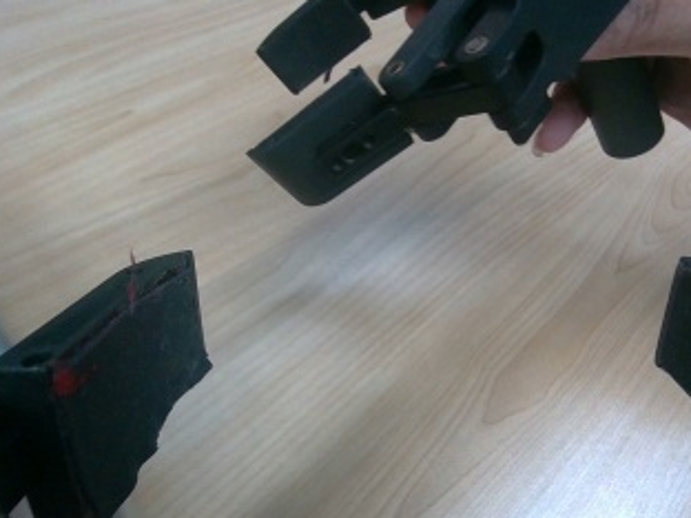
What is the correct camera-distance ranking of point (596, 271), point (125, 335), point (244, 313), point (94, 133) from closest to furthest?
point (125, 335)
point (244, 313)
point (596, 271)
point (94, 133)

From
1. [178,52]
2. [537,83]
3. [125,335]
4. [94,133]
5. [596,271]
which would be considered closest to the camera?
[125,335]

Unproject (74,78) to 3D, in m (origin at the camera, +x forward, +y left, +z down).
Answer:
(0.336, 0.181, -0.121)

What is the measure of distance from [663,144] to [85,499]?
394 millimetres

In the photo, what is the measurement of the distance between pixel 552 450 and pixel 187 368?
18.7 centimetres

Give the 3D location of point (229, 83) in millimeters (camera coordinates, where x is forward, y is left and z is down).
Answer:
(342, 80, -123)

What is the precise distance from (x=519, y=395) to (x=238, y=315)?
142mm

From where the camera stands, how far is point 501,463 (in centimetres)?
20.6

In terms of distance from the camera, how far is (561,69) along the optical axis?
0.114 metres

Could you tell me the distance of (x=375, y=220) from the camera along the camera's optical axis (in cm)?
28.0

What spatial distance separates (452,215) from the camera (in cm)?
28.4

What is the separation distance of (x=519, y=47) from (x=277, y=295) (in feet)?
0.563

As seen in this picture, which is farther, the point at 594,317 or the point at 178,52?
the point at 178,52

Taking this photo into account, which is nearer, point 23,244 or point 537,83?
point 537,83

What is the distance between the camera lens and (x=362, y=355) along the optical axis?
232 millimetres

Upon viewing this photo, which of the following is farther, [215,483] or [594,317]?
[594,317]

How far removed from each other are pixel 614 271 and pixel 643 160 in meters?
0.107

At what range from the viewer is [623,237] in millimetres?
281

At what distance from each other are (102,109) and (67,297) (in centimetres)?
14.0

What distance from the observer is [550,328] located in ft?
0.802

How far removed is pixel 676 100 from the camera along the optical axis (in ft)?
0.575

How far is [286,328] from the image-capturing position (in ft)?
0.783

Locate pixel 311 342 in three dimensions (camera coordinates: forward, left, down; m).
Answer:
(0.235, 0.016, 0.040)
